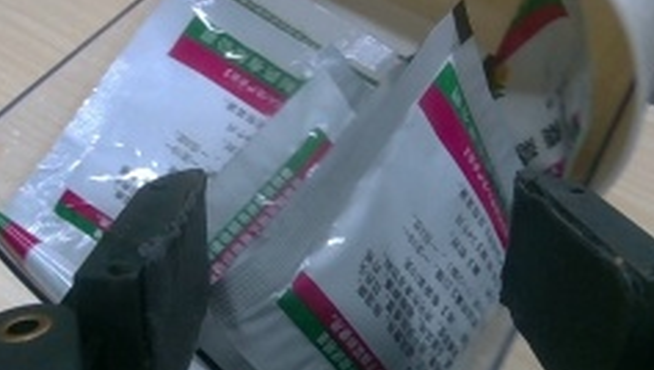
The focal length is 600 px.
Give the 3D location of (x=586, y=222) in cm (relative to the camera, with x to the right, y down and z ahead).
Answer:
(3.5, 0.5, 8.3)

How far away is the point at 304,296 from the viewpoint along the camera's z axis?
4.20 inches

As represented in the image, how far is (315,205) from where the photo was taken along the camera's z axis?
4.34 inches

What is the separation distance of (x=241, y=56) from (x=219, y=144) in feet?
0.082

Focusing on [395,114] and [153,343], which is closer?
[153,343]

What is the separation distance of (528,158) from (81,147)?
122 millimetres

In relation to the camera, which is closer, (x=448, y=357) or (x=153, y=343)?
(x=153, y=343)

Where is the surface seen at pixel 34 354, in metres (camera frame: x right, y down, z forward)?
(-0.030, 0.017, 0.059)

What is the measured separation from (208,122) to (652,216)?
0.332 meters

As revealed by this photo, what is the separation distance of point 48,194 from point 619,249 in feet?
0.420

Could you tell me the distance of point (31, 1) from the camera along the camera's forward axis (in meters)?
0.381

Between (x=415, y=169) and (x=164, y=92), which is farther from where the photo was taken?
(x=164, y=92)

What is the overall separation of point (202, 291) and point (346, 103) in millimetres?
62

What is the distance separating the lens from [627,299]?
0.071 metres

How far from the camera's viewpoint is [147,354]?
2.73 inches

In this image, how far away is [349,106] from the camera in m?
0.136

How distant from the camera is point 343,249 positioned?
0.361 ft

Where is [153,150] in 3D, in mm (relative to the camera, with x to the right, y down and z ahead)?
(-44, -9, 150)

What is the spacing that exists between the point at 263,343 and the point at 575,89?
102mm

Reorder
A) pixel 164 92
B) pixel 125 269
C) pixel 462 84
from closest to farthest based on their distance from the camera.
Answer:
pixel 125 269, pixel 462 84, pixel 164 92

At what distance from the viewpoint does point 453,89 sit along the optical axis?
12.6cm

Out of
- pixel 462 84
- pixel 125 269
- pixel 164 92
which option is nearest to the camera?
pixel 125 269

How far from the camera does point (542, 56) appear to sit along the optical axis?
0.574 ft
